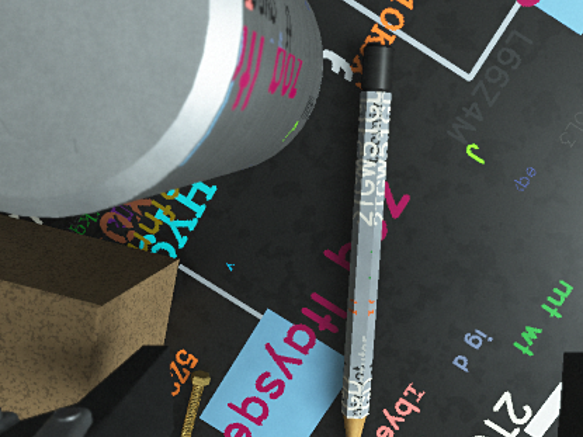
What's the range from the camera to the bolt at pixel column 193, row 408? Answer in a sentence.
Measured from the camera, the bolt at pixel column 193, row 408 is 0.23 metres away.

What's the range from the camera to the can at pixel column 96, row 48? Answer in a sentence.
Measured from the camera, the can at pixel column 96, row 48 is 0.10 metres away.

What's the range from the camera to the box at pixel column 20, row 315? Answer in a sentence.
Measured from the camera, the box at pixel column 20, row 315 is 0.17 metres away.

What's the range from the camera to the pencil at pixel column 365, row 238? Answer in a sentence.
Measured from the camera, the pencil at pixel column 365, row 238 is 0.20 metres away.

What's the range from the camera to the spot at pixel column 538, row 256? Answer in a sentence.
Measured from the camera, the spot at pixel column 538, row 256 is 0.20 metres away.

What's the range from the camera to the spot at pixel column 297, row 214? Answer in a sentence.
Measured from the camera, the spot at pixel column 297, row 214 is 0.21 metres away.

